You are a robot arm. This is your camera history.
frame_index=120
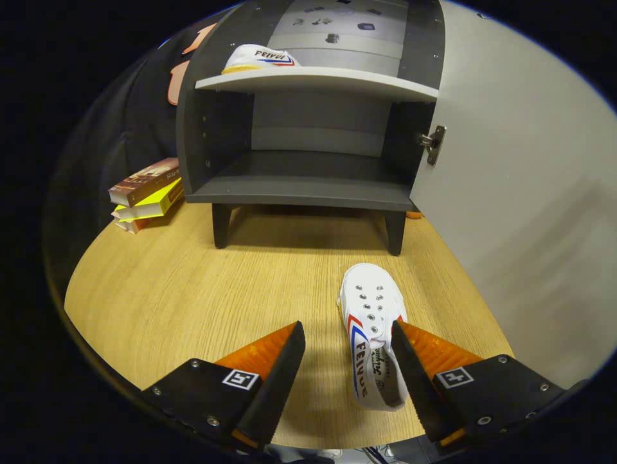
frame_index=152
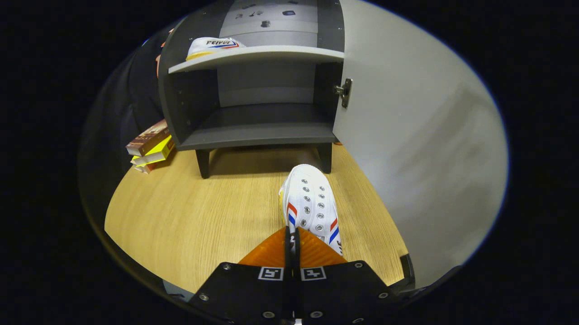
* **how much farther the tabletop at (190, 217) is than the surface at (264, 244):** 116 mm
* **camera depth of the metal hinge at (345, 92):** 205 mm
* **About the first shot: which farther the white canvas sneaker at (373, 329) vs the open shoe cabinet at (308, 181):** The open shoe cabinet
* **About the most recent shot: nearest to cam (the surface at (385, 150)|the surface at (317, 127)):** The surface at (385, 150)
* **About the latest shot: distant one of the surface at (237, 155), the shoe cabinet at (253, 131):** The surface at (237, 155)
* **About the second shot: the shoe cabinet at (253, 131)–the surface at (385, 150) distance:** 226 mm
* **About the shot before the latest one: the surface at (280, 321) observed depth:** 222 mm
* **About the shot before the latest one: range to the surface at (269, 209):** 440 mm
